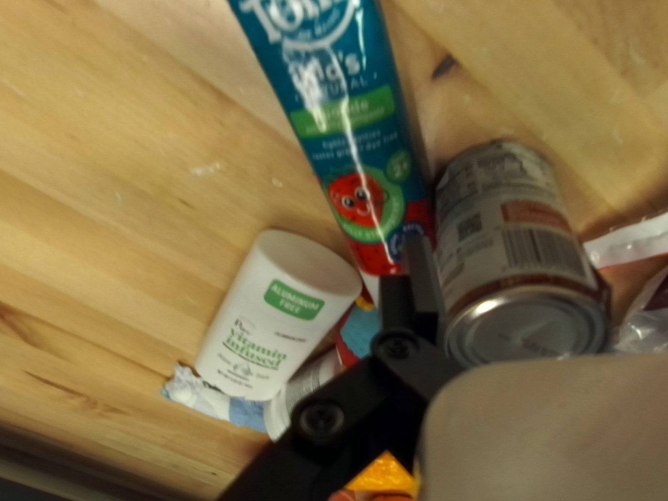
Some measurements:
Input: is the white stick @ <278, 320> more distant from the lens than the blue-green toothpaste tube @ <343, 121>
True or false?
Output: True.
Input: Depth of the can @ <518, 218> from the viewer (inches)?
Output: Depth: 6.5 in.
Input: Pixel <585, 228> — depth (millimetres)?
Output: Somewhere near 224 mm.
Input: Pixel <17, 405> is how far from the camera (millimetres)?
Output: Close to 399 mm.
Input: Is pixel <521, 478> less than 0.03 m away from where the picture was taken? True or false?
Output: False.
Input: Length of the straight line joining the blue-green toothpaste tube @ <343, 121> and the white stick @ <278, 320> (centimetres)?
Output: That's roughly 11.0 cm.
